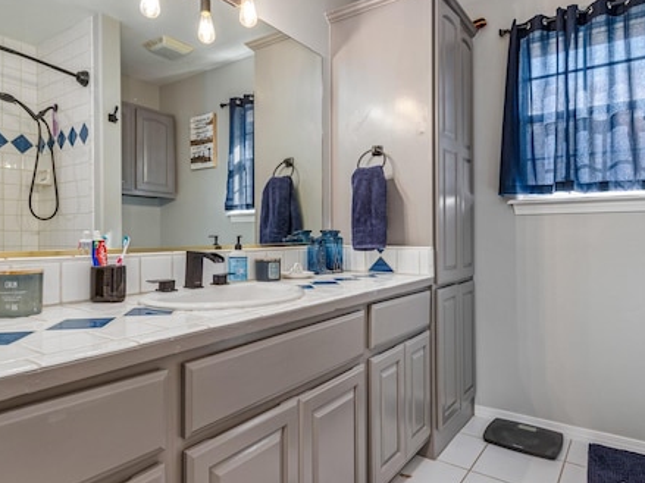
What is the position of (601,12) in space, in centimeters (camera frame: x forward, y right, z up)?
(198, 136, 112)

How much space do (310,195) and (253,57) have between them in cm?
71

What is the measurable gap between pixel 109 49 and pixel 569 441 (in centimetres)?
266

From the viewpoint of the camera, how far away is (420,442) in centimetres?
185

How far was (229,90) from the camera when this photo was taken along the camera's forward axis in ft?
5.67

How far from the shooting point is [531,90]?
7.21 feet

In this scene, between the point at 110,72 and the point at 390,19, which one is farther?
the point at 390,19

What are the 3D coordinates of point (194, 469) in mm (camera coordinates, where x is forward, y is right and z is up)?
(864, -258, -458)

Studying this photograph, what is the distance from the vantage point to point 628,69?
1942mm

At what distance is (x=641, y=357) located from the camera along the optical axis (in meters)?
2.03

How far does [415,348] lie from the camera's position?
1773mm

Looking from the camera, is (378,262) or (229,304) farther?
(378,262)

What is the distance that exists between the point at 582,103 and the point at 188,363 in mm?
2169

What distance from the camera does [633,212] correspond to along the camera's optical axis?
2.00m

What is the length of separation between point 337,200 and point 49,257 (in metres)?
1.41

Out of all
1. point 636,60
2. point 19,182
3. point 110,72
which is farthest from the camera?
point 636,60

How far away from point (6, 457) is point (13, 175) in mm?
767

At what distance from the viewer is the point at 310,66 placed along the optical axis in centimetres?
215

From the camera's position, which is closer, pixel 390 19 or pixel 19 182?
pixel 19 182

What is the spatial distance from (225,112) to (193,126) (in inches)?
7.2

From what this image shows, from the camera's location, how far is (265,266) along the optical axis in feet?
5.68

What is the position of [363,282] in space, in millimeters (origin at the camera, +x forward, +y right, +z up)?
(1679, 164, -161)

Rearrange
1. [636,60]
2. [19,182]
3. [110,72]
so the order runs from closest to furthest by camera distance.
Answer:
[19,182]
[110,72]
[636,60]
